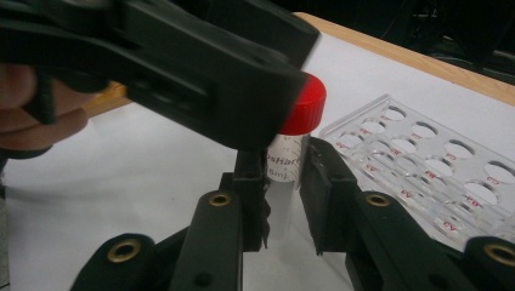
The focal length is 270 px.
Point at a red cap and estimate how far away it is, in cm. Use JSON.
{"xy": [305, 118], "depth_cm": 6.6}
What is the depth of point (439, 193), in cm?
14.8
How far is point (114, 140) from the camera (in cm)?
29.3
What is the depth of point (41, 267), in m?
0.20
